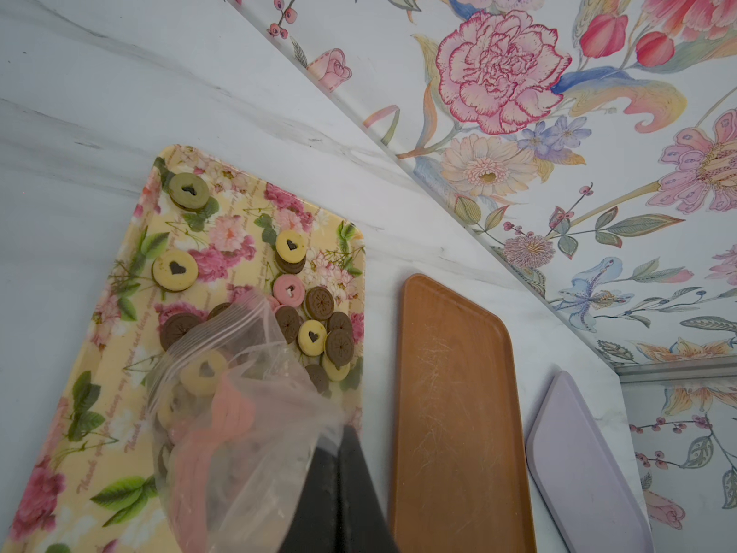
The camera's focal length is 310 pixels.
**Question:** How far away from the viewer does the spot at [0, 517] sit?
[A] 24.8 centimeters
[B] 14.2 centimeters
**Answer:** [B]

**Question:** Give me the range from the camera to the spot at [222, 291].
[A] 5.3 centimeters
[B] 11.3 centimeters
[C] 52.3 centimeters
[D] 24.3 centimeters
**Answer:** [D]

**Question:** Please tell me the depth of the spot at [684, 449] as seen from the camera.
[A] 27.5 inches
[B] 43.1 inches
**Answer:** [A]

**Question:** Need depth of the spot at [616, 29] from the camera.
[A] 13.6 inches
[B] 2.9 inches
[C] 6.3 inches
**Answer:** [A]

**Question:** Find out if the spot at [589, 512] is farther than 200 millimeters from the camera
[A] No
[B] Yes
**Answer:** [B]

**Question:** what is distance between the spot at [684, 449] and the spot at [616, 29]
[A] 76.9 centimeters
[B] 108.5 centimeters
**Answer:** [A]

